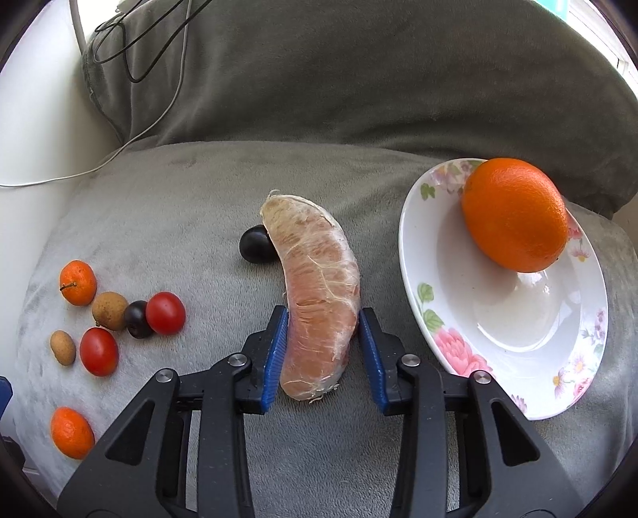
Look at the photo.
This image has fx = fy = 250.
How far is the surface at x=159, y=274 from where the picture was taken? No need to be exact.
=> 14 centimeters.
please estimate depth for the surface at x=331, y=307
No need to be exact.
=> 11 centimeters.
distance from camera to the surface at x=180, y=252? No need to be exact.
=> 15 centimeters.
Give me the range from the camera to the surface at x=159, y=200. No need to be exact.
=> 18 centimeters.
Which lies at a shorter distance from the camera: the surface at x=442, y=56 or the surface at x=311, y=434?
=> The surface at x=311, y=434.
